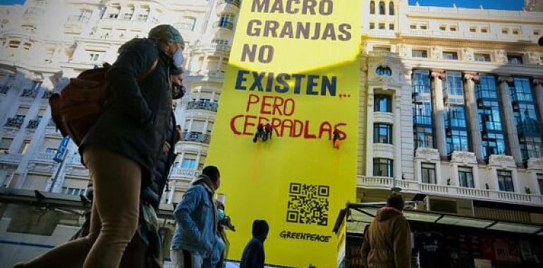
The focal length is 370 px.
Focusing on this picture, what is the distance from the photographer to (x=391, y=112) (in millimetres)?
19078

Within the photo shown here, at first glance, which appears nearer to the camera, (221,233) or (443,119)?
(221,233)

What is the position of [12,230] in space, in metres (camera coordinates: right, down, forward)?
(-7.70, 2.86, 11.03)

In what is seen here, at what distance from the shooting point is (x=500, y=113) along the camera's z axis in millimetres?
18672

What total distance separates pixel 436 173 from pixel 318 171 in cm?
687

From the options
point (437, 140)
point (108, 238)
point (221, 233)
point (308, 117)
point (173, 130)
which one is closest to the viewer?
point (108, 238)

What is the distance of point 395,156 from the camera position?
1777cm

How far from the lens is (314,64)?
1588cm

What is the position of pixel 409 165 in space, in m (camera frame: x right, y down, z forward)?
(6.53, 1.49, 17.59)

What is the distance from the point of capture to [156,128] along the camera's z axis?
66.7 inches

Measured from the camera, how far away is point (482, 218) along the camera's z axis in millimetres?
8750

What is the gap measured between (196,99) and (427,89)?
12.2m

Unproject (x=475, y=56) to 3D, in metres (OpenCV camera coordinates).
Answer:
(11.29, -4.27, 20.53)

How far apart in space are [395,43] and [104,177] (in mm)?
21643

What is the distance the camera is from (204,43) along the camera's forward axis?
70.6ft

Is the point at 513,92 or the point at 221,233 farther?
the point at 513,92

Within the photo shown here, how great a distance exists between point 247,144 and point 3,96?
1508 cm

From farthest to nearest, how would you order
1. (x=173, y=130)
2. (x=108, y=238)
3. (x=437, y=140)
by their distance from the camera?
(x=437, y=140)
(x=173, y=130)
(x=108, y=238)

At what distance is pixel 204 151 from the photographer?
1867cm

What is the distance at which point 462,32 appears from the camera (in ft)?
67.8

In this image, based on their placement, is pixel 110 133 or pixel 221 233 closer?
pixel 110 133

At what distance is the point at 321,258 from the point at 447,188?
7.77 meters

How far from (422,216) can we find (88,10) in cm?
2232
